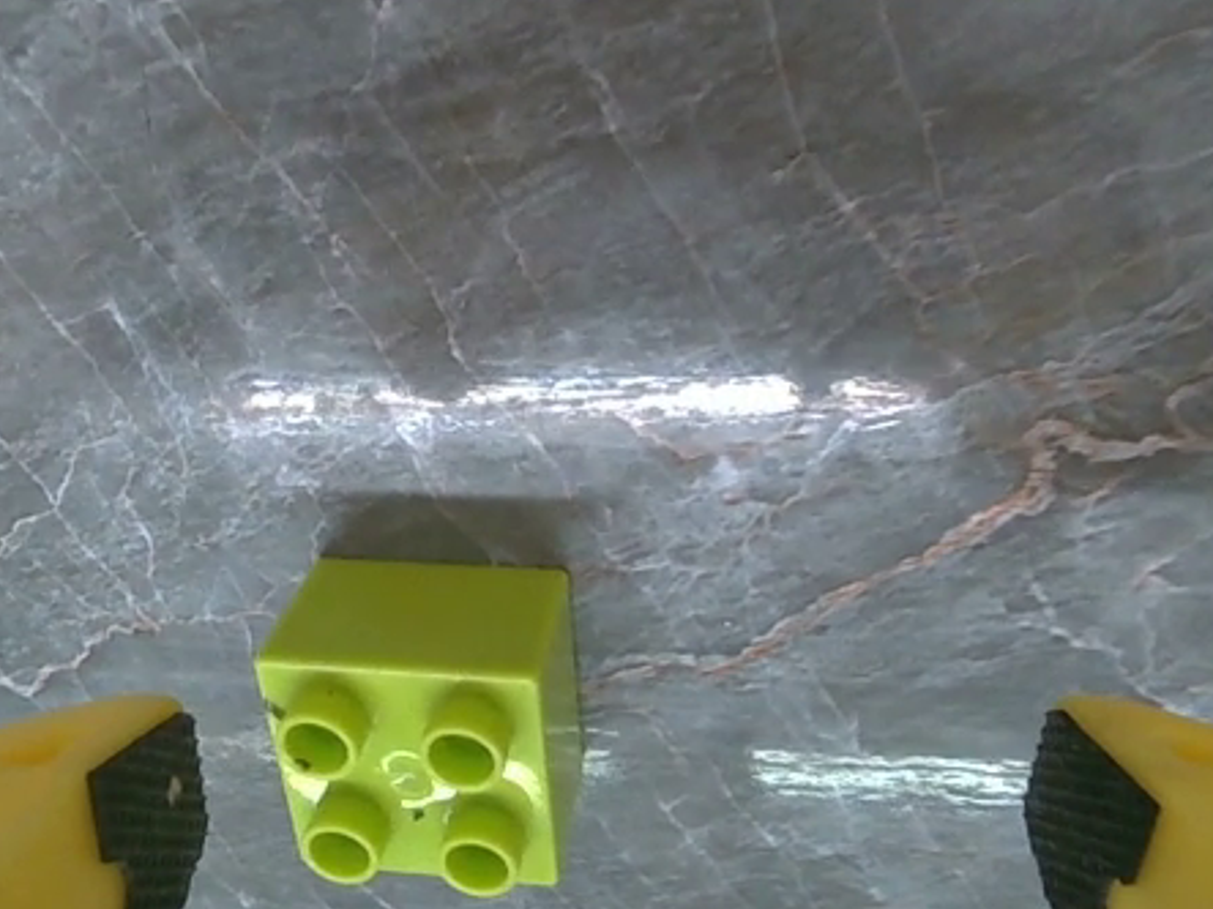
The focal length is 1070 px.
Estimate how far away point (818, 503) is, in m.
0.118
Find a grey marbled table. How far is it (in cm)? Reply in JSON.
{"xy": [818, 107], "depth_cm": 10.0}
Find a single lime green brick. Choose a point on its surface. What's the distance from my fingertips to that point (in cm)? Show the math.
Where the fingertips would meet: pixel (613, 744), depth ≈ 9.3 cm
Single lime green brick: pixel (422, 722), depth ≈ 11.4 cm
Forward = object depth − fingertip depth = 11.4 − 9.3 = 2.1 cm
Right of the fingertips ≈ -2.0 cm
Down from the fingertips ≈ 0.5 cm
Straight-line distance = √(forward² + right² + down²) = √(2.1² + (-2.0)² + 0.5²) = 2.9 cm
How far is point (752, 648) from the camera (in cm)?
12.8
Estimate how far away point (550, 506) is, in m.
0.123
